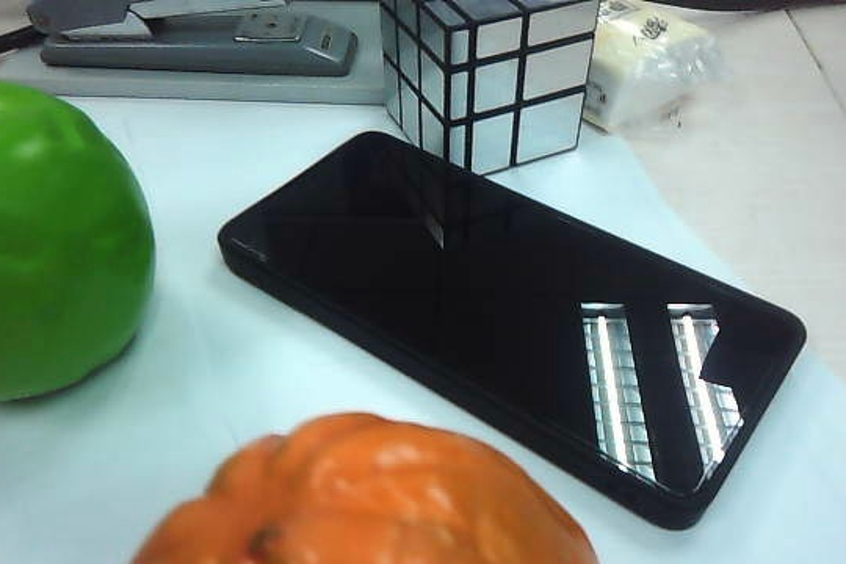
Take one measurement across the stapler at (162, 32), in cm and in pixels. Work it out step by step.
True size: about 13.4 cm
Opposite edges: (37, 28), (356, 40)
Size in the image = sqrt((356 - 37)^2 + (40 - 28)^2) = 319 px
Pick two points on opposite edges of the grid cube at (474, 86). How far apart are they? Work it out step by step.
True size: about 7.6 cm
Opposite edges: (386, 86), (585, 86)
Size in the image = 585 - 386 = 199 px
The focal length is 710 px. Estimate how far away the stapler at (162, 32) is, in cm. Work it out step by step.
Depth = focal length * true size / size in the image = 710 * 13.4 / 319 = 29.8 cm
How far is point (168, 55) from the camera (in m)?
0.304
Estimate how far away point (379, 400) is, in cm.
19.9
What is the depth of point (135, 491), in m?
0.181
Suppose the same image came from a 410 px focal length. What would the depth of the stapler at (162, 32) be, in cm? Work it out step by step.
Depth = focal length * true size / size in the image = 410 * 13.4 / 319 = 17.2 cm
